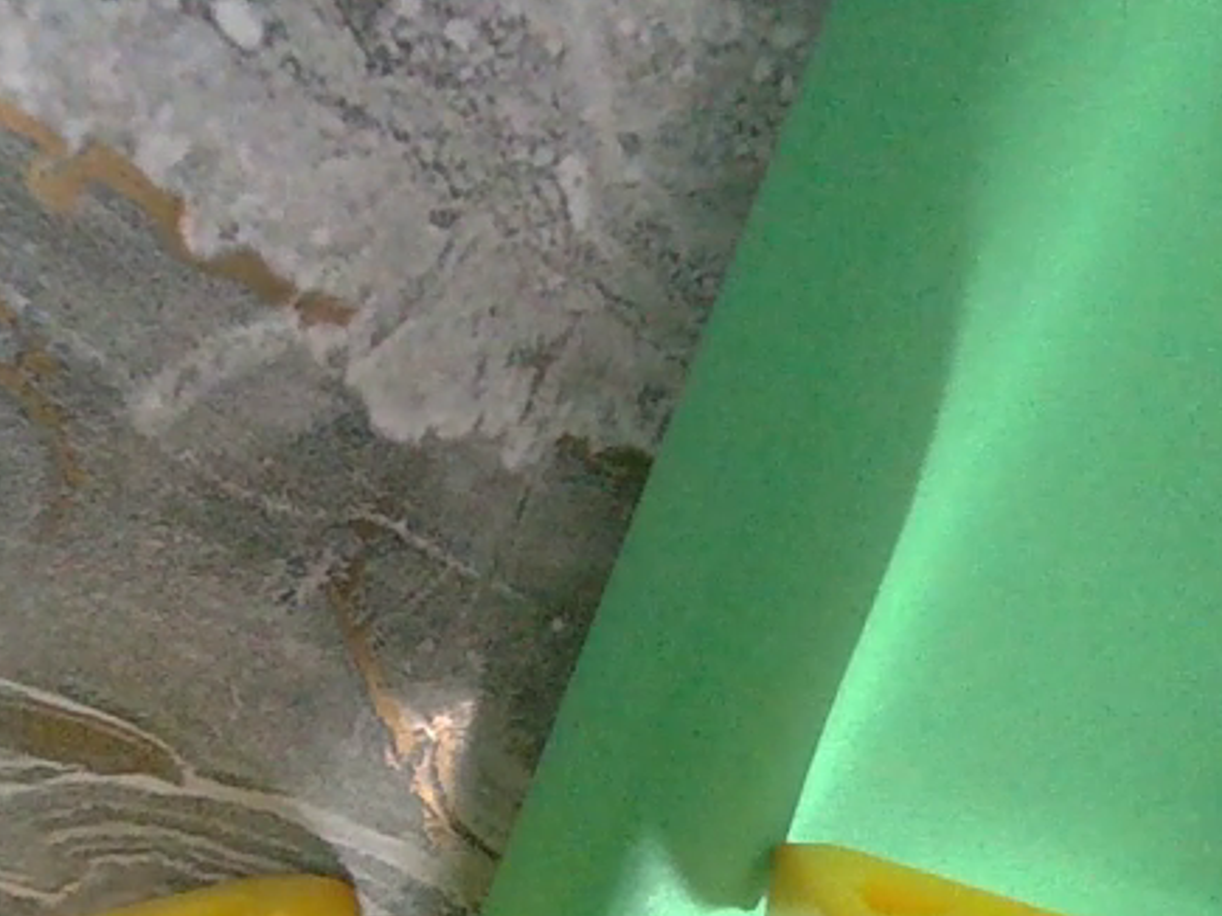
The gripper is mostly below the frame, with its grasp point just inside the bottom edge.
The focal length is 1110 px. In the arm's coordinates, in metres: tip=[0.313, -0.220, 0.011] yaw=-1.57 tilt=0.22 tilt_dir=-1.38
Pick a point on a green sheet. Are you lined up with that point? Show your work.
Green sheet: pixel (1021, 532)
Where the gripper would land: (540, 908)
Gap right in the image ≈ 0.038 m
Gap up in the image ≈ 0.032 m
Image right, in the arm's axes = (cos(yaw), sin(yaw)) = (cos(-1.57), sin(-1.57)) = (0.001, -1.000)
Image up, in the arm's axes = (-sin(yaw), cos(yaw)) = (1.000, 0.001)
Move = gap right * image right + gap up * image up = 0.038 * (0.001, -1.000) + 0.032 * (1.000, 0.001) = (0.032, -0.038) m
Target = tip + move = (0.313, -0.220) + (0.032, -0.038) = (0.345, -0.258) m
Length of the move = sqrt(0.032^2 + (-0.038)^2) = 0.050 m
Lined up (within 0.02 m)? 0.050 >= 0.02, so no
